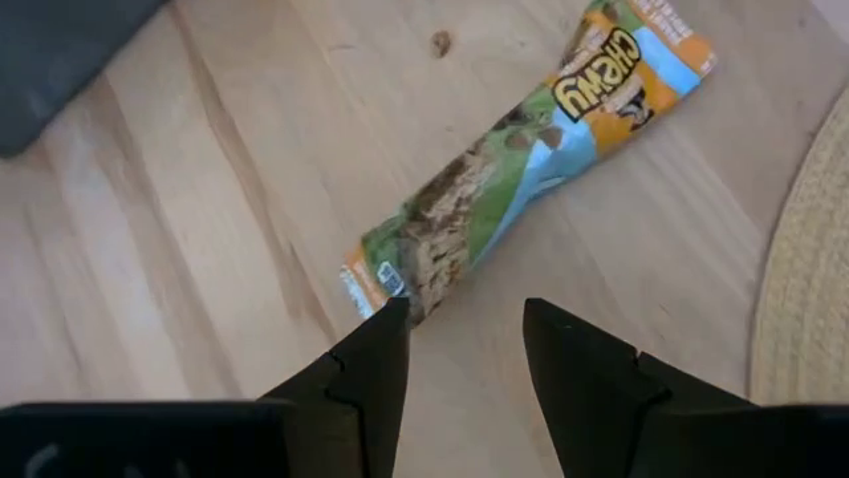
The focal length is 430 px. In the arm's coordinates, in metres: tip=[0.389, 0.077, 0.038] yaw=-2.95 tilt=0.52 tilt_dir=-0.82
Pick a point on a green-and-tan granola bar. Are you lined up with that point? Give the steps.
Green-and-tan granola bar: at (523, 167)
Spot straight below the gripper: (491, 303)
Offset right in the image ≈ 0.013 m
Offset up in the image ≈ 0.040 m
Image right, in the arm's axes = (cos(yaw), sin(yaw)) = (cos(-2.95), sin(-2.95)) = (-0.982, -0.190)
Image up, in the arm's axes = (-sin(yaw), cos(yaw)) = (0.190, -0.982)
Move = offset right × image right + offset up × image up = 0.013 × (-0.982, -0.190) + 0.040 × (0.190, -0.982) = (-0.005, -0.042) m
Target = tip + move = (0.389, 0.077) + (-0.005, -0.042) = (0.384, 0.035) m
Distance to move = √((-0.005)² + (-0.042)²) = 0.042 m
Lined up (within 0.02 m)? 0.042 ≥ 0.02, so no
